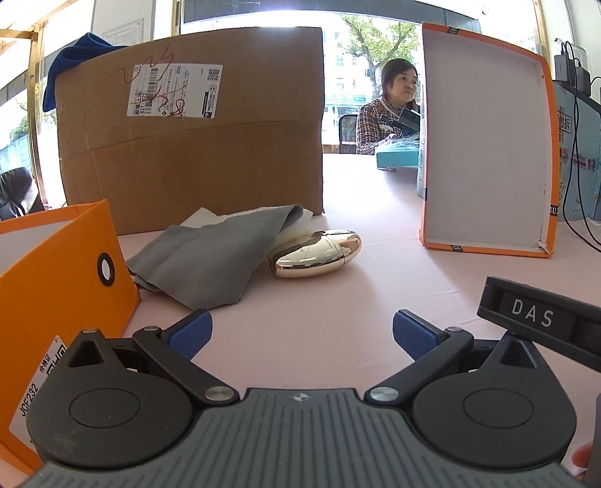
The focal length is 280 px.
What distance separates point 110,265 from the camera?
19.6cm

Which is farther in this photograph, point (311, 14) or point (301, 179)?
point (311, 14)

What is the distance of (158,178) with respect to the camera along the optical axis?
0.36 metres

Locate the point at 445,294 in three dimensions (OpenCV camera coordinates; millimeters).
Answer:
(139, 48, 244)

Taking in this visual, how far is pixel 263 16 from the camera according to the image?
8.635 ft

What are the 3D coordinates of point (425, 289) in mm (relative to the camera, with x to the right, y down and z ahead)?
(121, 43, 254)

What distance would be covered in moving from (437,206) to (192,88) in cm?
35.8

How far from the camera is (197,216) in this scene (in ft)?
1.14

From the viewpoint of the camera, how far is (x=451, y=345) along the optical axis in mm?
81

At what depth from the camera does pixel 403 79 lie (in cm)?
107.4

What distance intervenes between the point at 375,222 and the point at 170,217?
31.0cm

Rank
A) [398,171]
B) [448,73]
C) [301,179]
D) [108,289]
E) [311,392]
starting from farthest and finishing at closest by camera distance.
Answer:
[398,171] > [301,179] > [448,73] > [108,289] > [311,392]

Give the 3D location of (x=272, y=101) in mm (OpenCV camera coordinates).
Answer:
(-40, -195, 345)

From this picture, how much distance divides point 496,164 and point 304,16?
3758mm

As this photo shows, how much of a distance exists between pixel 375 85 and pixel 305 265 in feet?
12.72

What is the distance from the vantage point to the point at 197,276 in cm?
24.0

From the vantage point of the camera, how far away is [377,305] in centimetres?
23.5

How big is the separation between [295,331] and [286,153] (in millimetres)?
259

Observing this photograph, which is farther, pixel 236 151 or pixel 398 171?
pixel 398 171

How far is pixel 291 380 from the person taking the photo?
168mm

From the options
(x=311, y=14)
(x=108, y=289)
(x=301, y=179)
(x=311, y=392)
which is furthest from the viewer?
(x=311, y=14)

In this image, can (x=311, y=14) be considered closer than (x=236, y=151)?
No

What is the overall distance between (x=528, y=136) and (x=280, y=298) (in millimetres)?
398
